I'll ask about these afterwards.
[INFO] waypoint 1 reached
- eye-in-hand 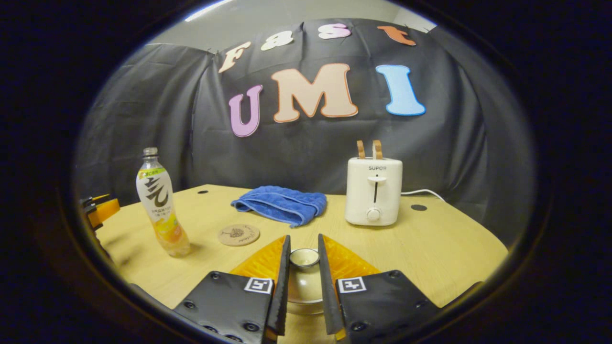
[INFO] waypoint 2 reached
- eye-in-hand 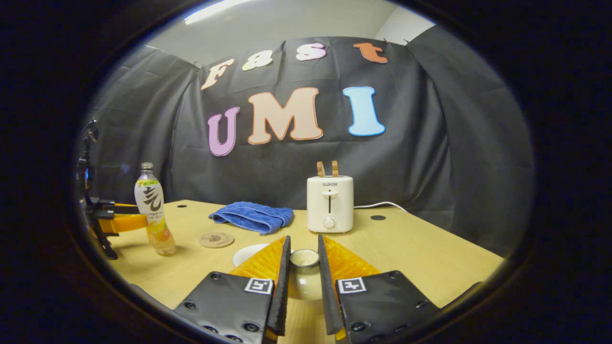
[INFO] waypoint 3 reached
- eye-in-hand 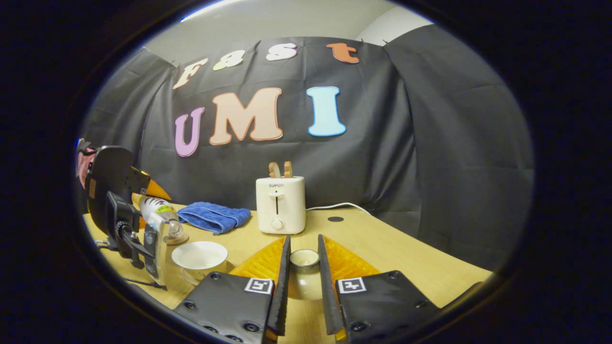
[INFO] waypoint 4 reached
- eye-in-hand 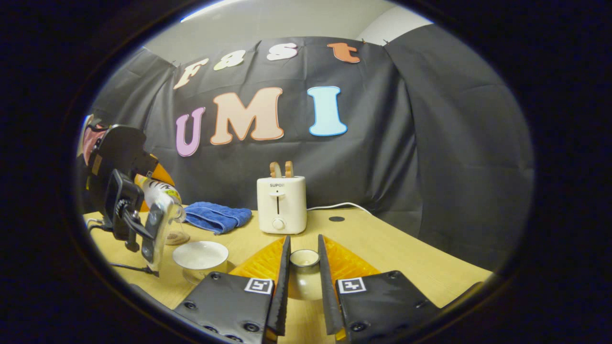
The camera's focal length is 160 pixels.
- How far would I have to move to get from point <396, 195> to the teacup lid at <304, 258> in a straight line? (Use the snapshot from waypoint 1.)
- Around 31 centimetres, point to point.
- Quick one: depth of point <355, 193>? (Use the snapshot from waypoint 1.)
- Its depth is about 36 centimetres.
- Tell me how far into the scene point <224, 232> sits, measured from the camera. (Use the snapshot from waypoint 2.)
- Its depth is about 39 centimetres.
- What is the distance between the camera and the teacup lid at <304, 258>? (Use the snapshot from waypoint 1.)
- That's 12 centimetres.
